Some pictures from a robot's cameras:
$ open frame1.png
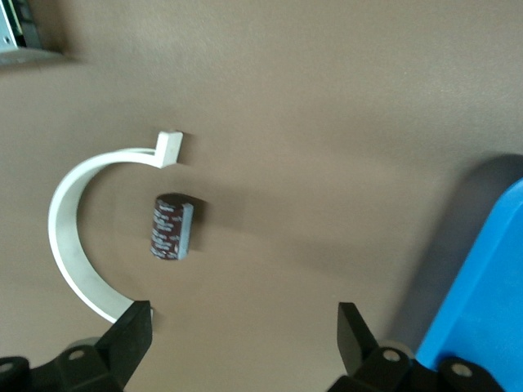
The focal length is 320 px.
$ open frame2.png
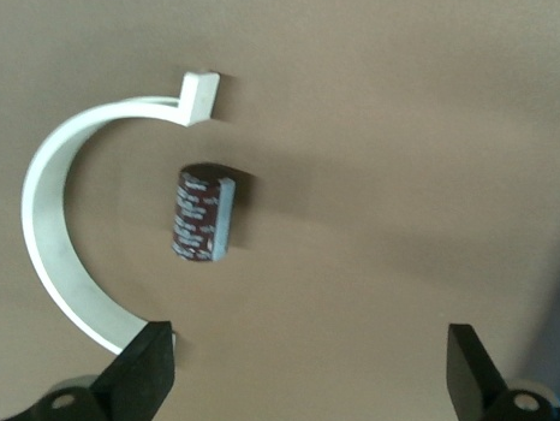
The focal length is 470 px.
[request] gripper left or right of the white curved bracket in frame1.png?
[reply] right
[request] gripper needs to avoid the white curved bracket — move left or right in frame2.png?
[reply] right
